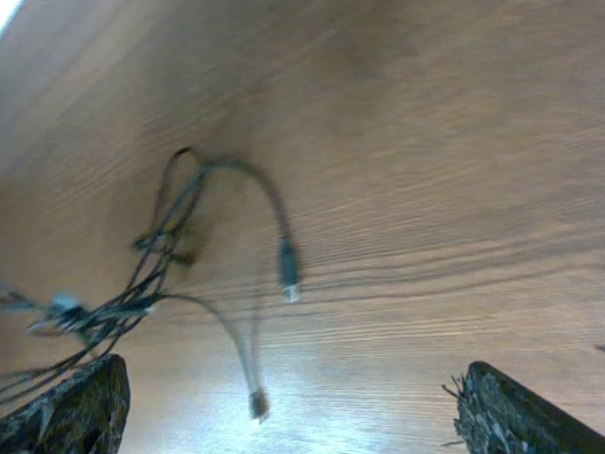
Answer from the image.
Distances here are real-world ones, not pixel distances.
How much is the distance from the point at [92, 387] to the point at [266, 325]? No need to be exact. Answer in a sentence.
Measured point to point, the point at [92, 387] and the point at [266, 325] are 12in apart.
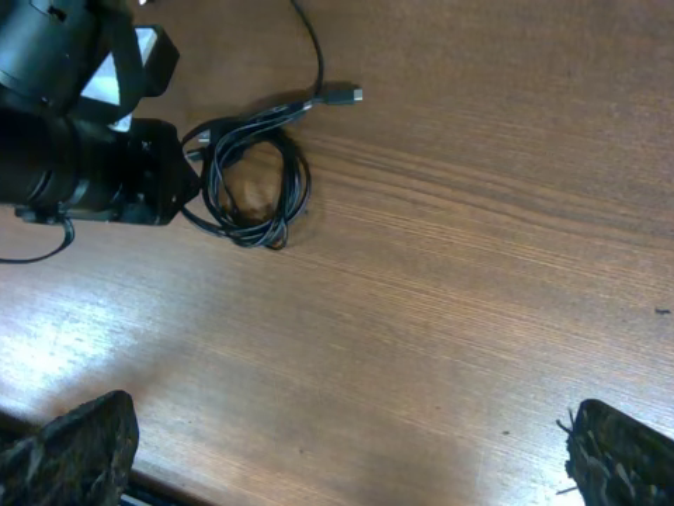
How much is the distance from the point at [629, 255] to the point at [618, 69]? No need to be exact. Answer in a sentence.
Measured point to point, the point at [629, 255] and the point at [618, 69] are 5in apart.
